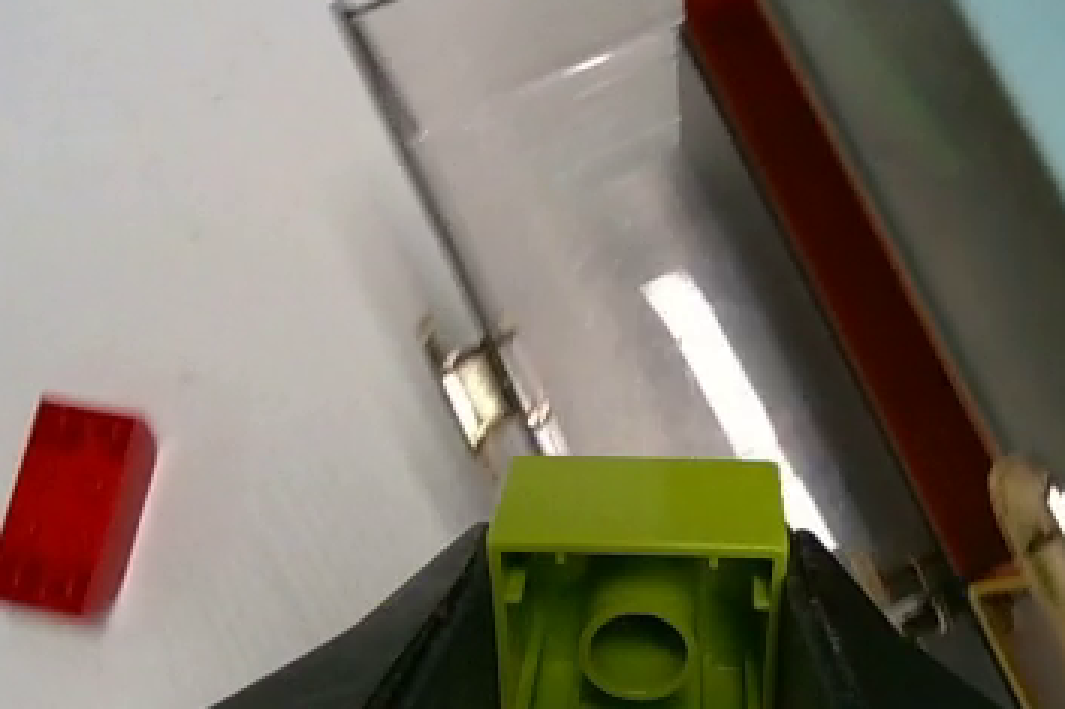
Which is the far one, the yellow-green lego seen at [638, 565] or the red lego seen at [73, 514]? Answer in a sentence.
From the camera's viewpoint, the farther of the yellow-green lego seen at [638, 565] and the red lego seen at [73, 514] is the red lego.
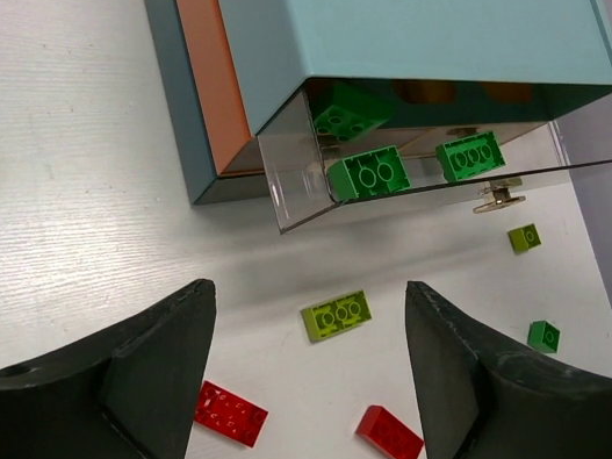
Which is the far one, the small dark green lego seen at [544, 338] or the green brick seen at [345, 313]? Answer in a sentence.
From the camera's viewpoint, the farther of the small dark green lego seen at [544, 338] and the green brick seen at [345, 313] is the small dark green lego.
